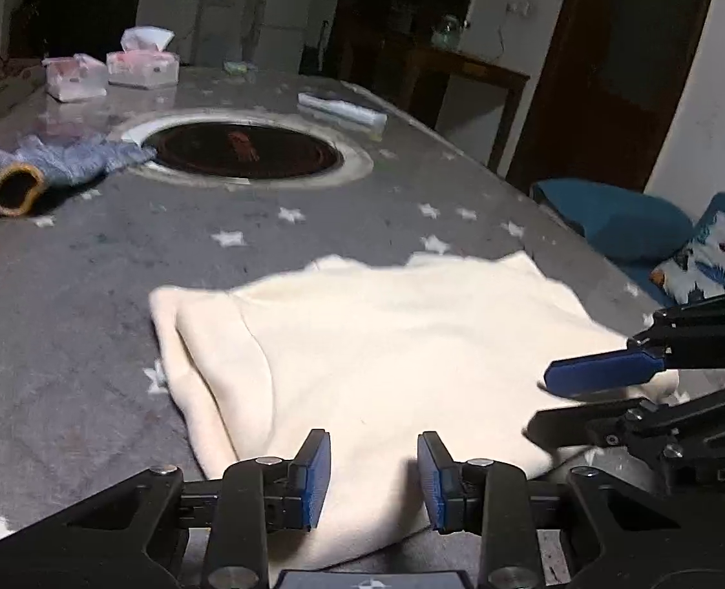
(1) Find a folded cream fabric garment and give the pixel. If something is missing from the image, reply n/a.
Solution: (391, 362)
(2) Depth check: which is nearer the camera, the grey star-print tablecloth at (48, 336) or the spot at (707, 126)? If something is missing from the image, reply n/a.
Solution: the grey star-print tablecloth at (48, 336)
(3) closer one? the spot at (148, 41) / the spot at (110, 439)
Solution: the spot at (110, 439)
